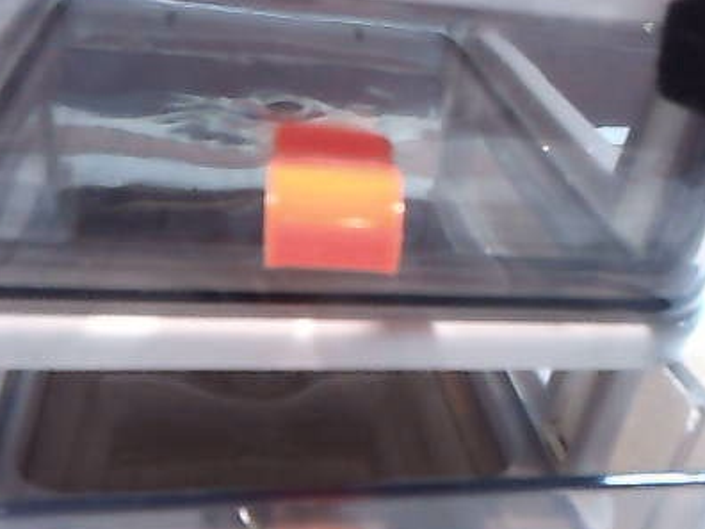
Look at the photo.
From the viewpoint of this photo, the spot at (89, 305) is 11 centimetres away.
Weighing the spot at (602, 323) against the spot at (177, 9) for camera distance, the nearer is the spot at (177, 9).
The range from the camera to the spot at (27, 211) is 11 centimetres.
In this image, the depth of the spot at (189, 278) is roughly 11 centimetres.
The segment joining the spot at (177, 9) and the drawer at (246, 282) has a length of 4 centimetres.
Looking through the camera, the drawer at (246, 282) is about 11 centimetres away.
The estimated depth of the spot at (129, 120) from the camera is 10 centimetres.
